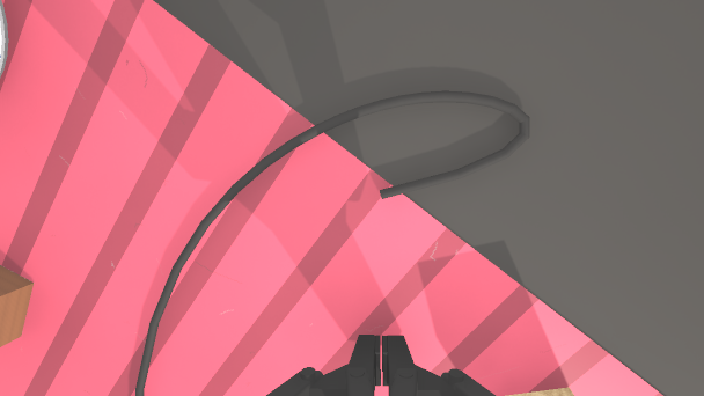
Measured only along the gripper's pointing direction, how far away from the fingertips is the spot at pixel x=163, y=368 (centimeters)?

Estimated 1.3 centimeters.

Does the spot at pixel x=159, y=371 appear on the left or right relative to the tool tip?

Looks like left.

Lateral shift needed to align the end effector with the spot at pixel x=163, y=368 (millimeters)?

About 101 millimeters left, I think.

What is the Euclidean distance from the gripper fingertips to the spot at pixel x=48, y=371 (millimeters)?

166 millimeters in a straight line.

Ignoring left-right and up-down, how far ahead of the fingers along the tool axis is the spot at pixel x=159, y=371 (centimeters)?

It's 1.3 centimeters.

